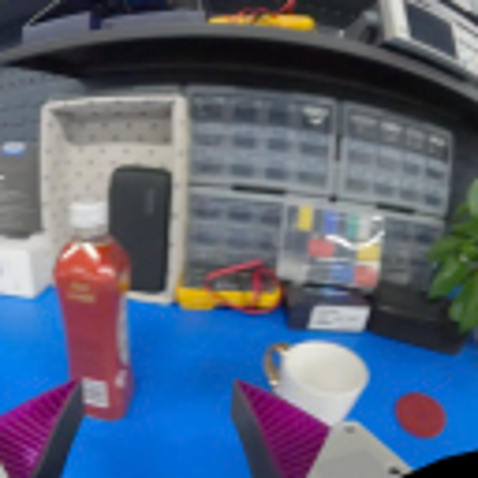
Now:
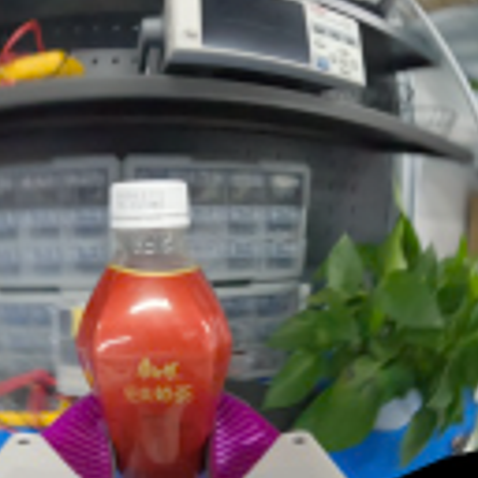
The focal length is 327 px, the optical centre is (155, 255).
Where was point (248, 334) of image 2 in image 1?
[407, 255]
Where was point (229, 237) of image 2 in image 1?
[402, 173]
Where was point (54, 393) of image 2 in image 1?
[271, 278]
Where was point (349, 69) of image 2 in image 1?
[476, 68]
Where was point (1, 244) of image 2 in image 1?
[241, 150]
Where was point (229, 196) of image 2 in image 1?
[405, 142]
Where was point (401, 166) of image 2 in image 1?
out of view
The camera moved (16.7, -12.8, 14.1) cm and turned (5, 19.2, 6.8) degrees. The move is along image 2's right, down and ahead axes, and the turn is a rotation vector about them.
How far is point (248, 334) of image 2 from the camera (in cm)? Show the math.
Same point in image 1: (407, 255)
Lens distortion: too large to triangulate
Estimated depth ≈ 51.8 cm
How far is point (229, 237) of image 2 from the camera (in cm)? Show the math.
Same point in image 1: (402, 173)
Lens distortion: too large to triangulate
Estimated depth ≈ 47.1 cm
